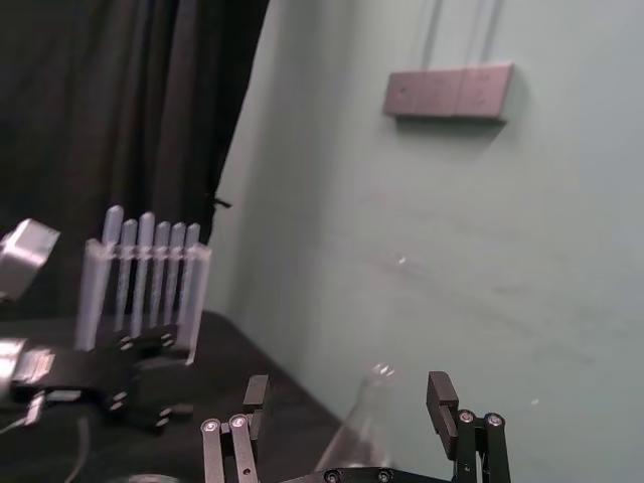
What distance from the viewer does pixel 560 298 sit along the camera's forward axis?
60.2 centimetres

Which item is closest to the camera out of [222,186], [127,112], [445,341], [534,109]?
[534,109]

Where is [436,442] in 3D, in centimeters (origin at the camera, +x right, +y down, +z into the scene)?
(21.7, 37.9, 75.7)

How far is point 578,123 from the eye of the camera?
23.49 inches

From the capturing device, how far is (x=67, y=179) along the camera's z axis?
3.347 ft

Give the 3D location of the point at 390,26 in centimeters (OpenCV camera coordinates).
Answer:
(15.0, -48.8, 87.6)

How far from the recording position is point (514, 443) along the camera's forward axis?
2.116ft

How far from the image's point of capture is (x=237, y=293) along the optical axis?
1.34 meters

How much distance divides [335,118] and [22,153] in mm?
790

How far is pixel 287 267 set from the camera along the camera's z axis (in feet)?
3.73

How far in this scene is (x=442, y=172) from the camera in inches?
30.26

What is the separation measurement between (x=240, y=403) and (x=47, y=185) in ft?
2.79

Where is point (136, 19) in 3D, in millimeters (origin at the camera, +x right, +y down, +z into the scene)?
(-430, -519, 901)

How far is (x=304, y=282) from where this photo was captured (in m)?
1.08

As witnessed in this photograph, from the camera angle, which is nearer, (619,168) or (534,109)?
(619,168)

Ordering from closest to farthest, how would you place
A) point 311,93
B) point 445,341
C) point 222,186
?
point 445,341, point 311,93, point 222,186

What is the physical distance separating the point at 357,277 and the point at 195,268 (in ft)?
1.37

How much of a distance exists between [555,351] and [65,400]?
2.101 feet

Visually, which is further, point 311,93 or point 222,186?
point 222,186

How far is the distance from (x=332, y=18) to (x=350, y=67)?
17.2 cm

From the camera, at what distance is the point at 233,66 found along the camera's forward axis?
1.07 metres

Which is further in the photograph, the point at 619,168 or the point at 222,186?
the point at 222,186

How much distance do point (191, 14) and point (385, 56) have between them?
423 mm
